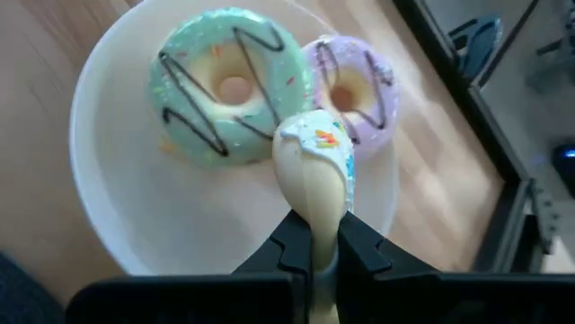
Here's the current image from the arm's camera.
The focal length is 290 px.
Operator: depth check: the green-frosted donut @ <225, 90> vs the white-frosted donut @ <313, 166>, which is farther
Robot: green-frosted donut
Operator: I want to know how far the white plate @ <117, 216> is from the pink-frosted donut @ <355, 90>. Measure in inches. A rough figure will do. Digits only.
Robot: 6
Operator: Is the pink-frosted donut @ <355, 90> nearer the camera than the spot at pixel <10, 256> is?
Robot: no
